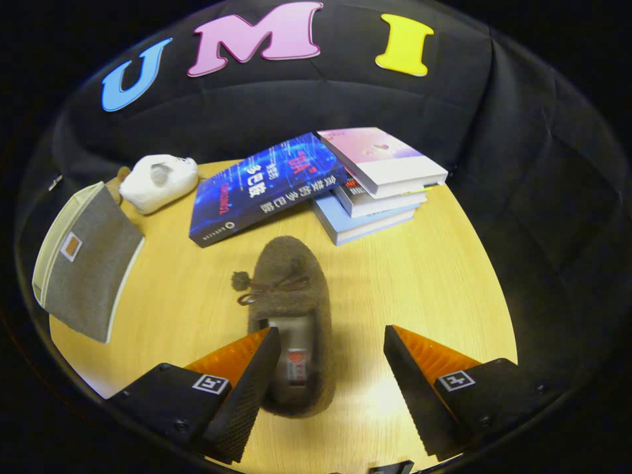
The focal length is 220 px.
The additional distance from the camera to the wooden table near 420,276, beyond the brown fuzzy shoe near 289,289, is 7.8cm.
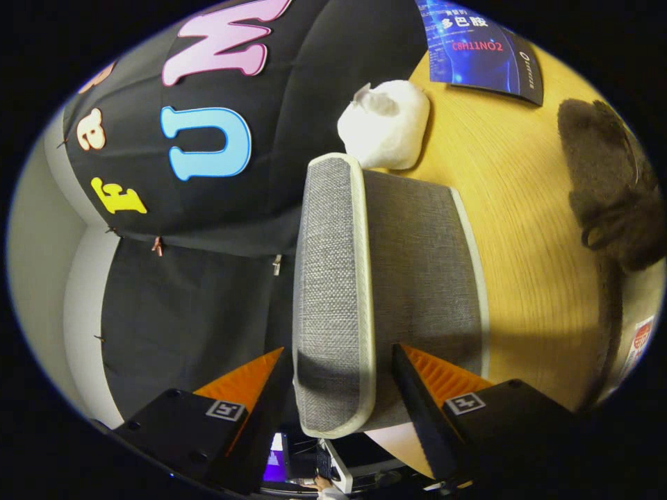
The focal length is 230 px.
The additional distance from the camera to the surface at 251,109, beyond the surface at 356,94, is 23.6cm.
